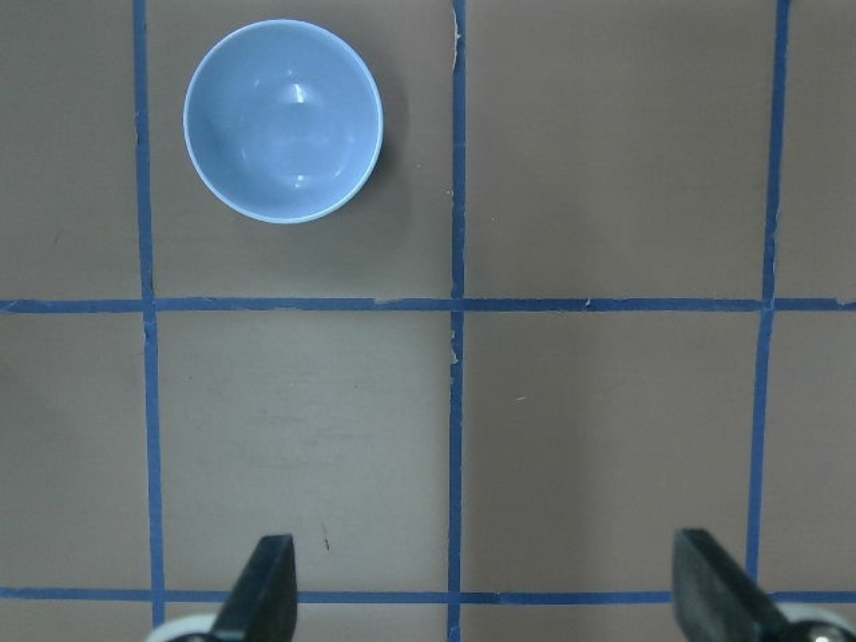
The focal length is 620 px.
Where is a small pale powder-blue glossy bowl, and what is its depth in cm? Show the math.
Position in the image: (284, 113)
Opposite edges: (183, 121), (381, 121)
Size in the image = 381 − 183 = 198 px
Physical size ≈ 13.4 cm
Distance = focal length × physical size ÷ size in the image = 620 × 13.4 ÷ 198 = 42.0 cm
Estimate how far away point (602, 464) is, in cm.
49.7
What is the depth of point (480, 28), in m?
0.466
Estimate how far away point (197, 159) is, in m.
0.423
